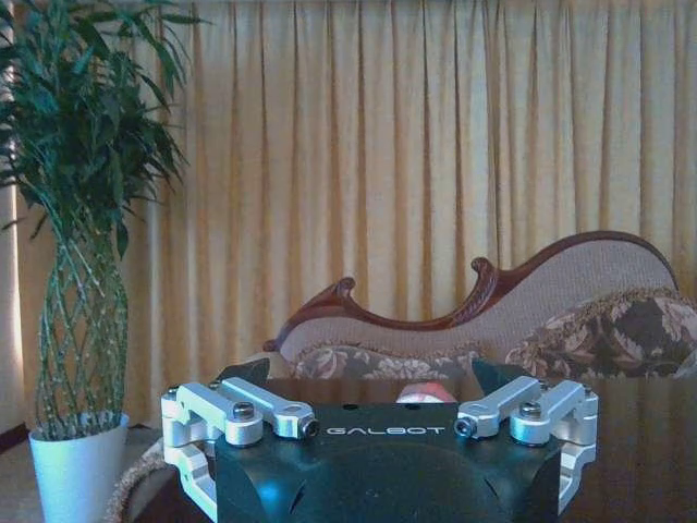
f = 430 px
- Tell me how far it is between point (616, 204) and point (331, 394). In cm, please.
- Just about 234.0 centimeters.
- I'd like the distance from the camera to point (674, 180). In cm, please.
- Approximately 228.7 centimeters.
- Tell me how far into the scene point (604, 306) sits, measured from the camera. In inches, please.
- Close to 58.9 inches.
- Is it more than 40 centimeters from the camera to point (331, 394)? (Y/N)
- Y
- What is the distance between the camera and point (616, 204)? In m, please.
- I'd say 2.298 meters.
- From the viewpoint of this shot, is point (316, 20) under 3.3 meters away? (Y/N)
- Y
